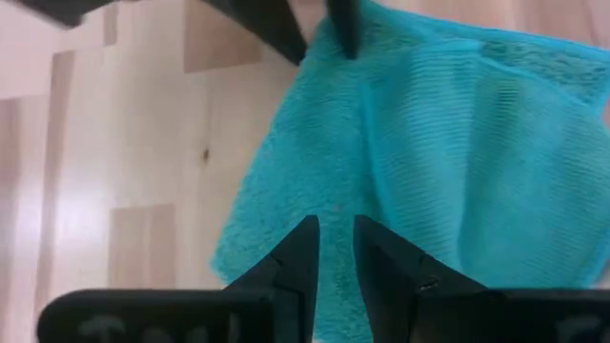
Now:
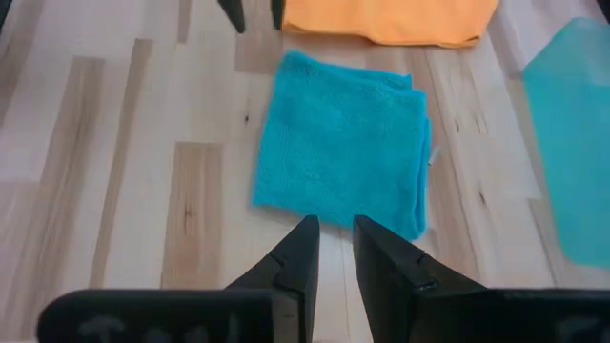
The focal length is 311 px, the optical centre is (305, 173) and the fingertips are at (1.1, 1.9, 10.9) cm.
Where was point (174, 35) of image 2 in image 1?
[101, 37]
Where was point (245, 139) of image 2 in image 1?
[205, 189]
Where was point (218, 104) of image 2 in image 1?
[166, 136]
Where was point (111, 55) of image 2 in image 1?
[27, 92]
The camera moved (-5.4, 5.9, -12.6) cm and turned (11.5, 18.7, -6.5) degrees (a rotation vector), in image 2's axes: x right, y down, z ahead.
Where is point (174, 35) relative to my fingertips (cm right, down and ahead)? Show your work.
In image 1: (101, 37)
Lens distortion: small
Without the rotation = (101, 37) rotated by (-11.5, -18.7, 6.5) degrees = (-41, 43)
Shift in x = -41 − 174 = -215 px
Pixels from centre = -41 − 305 = -346 px
Depth = (focal length × move right − pixels from centre × move ahead) / shift = (311 × (-5.4) − (-346) × (-12.6)) / (-215) = (-1679.4 − 4359.6) / (-215) = -6039 / (-215) = 28.1 cm
Right of the camera = (x − centre x) × depth / focal length = (174 − 305) × 28.1 / 311 = -11.8 cm
Down from the camera = (y − centre y) × depth / focal length = (35 − 173) × 28.1 / 311 = -12.5 cm
Offset = (right, down, depth) − fingertips = (-11.8, -12.5, 28.1) − (1.1, 1.9, 10.9) = (-12.9, -14.4, 17.2) cm
Between the fingers? no
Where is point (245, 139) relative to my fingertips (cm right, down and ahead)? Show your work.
In image 1: (205, 189)
Lens distortion: small
Without the rotation = (205, 189) rotated by (-11.5, -18.7, 6.5) degrees = (63, 242)
Shift in x = 63 − 245 = -182 px
Pixels from centre = 63 − 305 = -242 px
Depth = (focal length × move right − pixels from centre × move ahead) / shift = (311 × (-5.4) − (-242) × (-12.6)) / (-182) = (-1679.4 − 3049.2) / (-182) = -4728.6 / (-182) = 26.0 cm
Right of the camera = (x − centre x) × depth / focal length = (245 − 305) × 26.0 / 311 = -5.0 cm
Down from the camera = (y − centre y) × depth / focal length = (139 − 173) × 26.0 / 311 = -2.8 cm
Offset = (right, down, depth) − fingertips = (-5.0, -2.8, 26.0) − (1.1, 1.9, 10.9) = (-6.1, -4.7, 15.1) cm
Between the fingers? no
